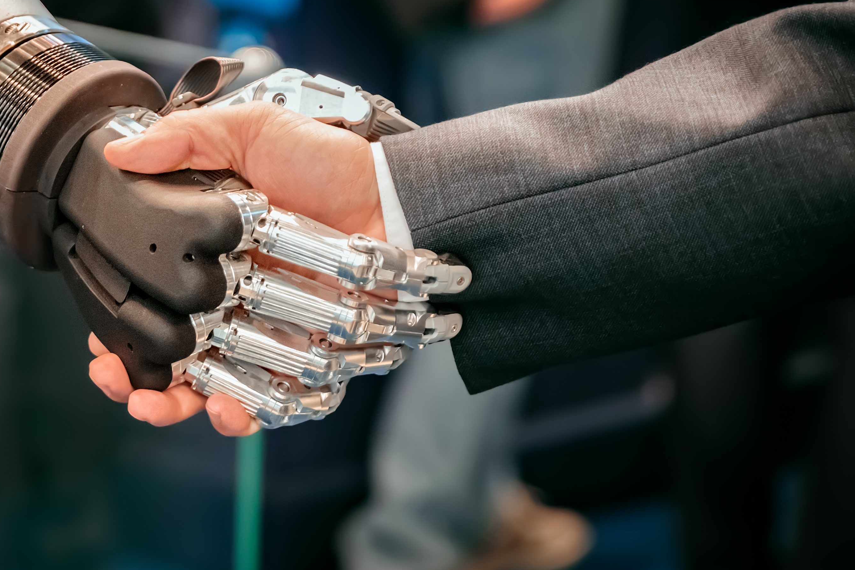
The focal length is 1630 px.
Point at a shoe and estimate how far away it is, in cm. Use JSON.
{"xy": [534, 539], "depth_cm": 252.7}
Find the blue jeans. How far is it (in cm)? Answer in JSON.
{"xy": [430, 394], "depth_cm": 231.5}
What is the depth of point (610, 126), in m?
1.324
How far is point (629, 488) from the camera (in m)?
2.883
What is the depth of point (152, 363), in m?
1.308
